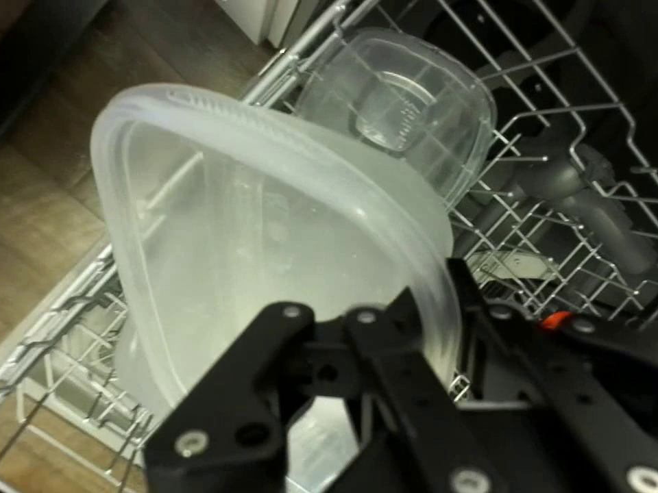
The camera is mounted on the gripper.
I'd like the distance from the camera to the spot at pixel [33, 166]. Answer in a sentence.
Looking through the camera, the spot at pixel [33, 166] is about 965 millimeters away.
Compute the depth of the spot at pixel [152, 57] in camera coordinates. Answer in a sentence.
The distance between the camera and the spot at pixel [152, 57] comes out to 963 millimeters.
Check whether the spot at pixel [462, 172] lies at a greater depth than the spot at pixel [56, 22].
Nope.
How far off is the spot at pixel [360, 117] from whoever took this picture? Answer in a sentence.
The depth of the spot at pixel [360, 117] is 425 millimeters.
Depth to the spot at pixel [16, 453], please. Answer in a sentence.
The depth of the spot at pixel [16, 453] is 1072 millimeters.
